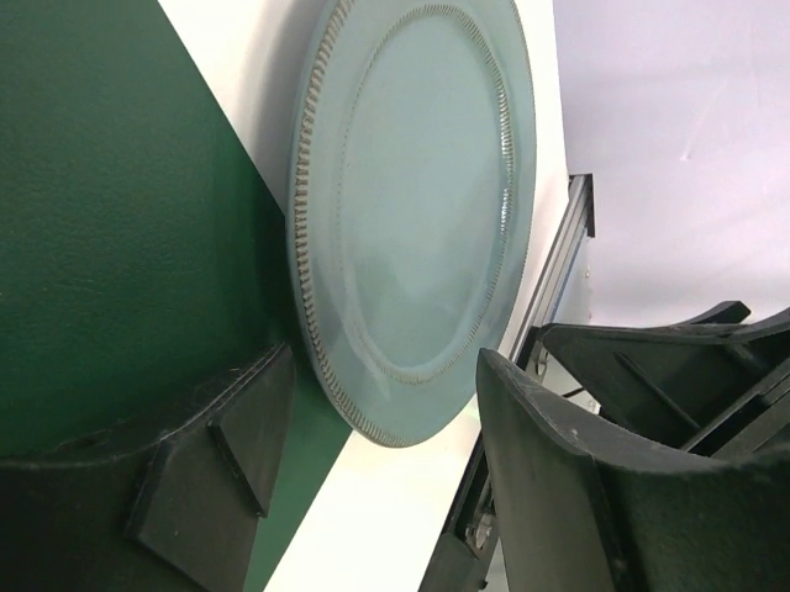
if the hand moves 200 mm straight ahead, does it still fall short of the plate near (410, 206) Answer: no
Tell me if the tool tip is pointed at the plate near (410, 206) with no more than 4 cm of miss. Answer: yes
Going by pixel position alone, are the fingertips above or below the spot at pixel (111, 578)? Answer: above
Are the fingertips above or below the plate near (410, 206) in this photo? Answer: below
